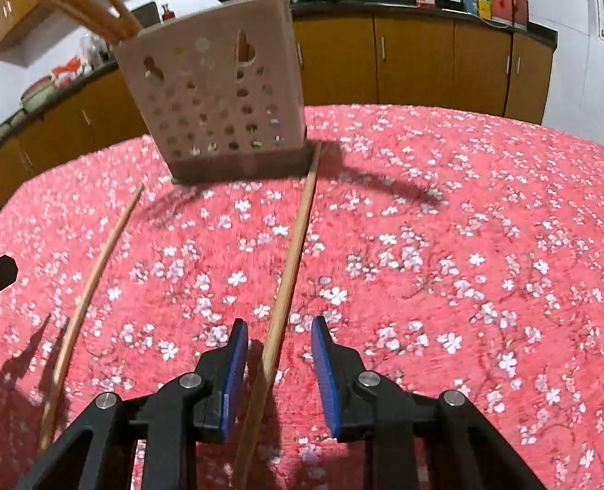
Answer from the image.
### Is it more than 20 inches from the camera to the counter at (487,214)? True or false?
false

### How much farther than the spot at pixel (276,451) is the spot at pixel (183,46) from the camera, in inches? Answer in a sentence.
The additional distance from the camera to the spot at pixel (183,46), beyond the spot at pixel (276,451), is 1.8 inches.

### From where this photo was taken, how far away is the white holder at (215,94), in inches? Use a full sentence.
The distance between the camera and the white holder at (215,94) comes out to 6.9 inches.

